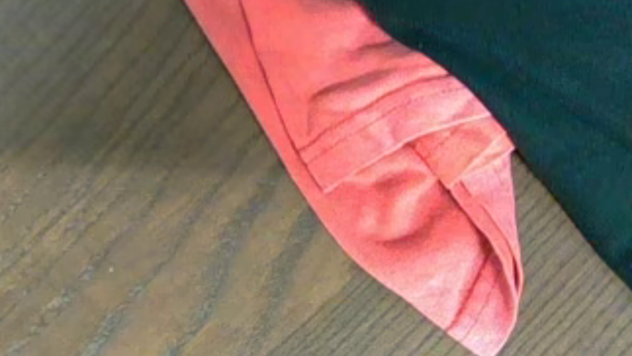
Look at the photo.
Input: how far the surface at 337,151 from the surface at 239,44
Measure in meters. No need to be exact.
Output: 0.06
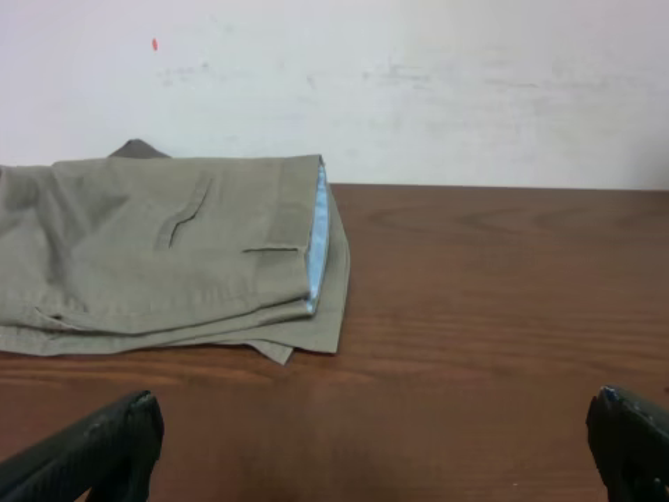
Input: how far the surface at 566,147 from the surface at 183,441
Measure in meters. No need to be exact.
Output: 0.56
